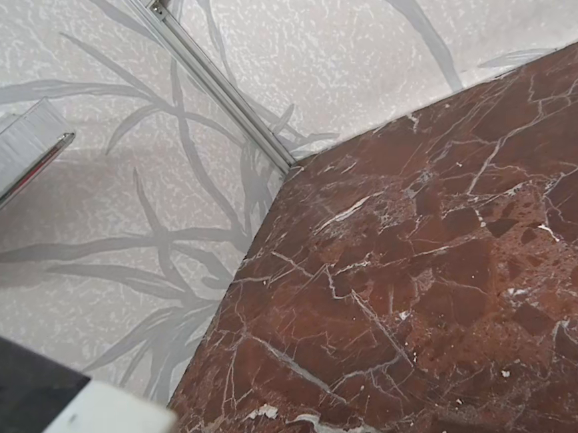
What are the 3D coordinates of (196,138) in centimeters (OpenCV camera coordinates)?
(-17.1, -13.5, 84.6)

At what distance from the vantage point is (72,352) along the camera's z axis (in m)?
0.652

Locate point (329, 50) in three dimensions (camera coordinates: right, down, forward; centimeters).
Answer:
(6.9, -25.6, 74.3)

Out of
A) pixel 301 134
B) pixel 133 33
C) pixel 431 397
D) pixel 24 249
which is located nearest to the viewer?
pixel 431 397

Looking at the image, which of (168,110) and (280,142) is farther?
(280,142)

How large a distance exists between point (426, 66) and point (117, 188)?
519mm

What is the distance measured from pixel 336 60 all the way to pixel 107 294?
0.504m

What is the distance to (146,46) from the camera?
0.811 metres

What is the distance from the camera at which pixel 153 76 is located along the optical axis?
0.811m

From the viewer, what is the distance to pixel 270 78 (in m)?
0.836

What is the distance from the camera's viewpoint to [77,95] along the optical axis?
2.357 feet

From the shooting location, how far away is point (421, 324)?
0.428 m

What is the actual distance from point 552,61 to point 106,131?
0.653 m

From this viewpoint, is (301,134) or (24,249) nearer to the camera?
(24,249)

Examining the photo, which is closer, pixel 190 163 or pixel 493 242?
pixel 493 242

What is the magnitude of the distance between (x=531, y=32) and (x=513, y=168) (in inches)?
9.10

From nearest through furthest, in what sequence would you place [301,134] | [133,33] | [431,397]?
[431,397] < [133,33] < [301,134]

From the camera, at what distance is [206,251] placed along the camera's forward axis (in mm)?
818

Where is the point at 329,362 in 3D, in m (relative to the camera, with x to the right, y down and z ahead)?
(0.044, 0.148, 0.483)

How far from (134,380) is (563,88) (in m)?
0.693

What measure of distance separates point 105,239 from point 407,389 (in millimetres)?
510

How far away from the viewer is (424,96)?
0.709 m

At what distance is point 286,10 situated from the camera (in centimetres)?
72.4
